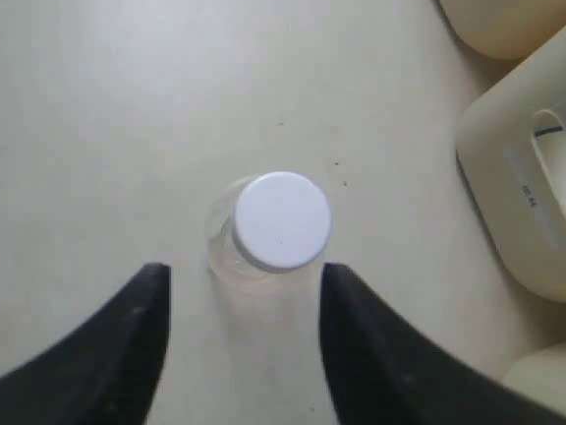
What lateral offset do the fingertips have to make up to be aligned with the bottle at pixel (276, 229), in cm? No need to be exact.
Right by 1 cm
Advance the TCP 5 cm along its approach direction: would it remain short of the bottle at pixel (276, 229)?
Yes
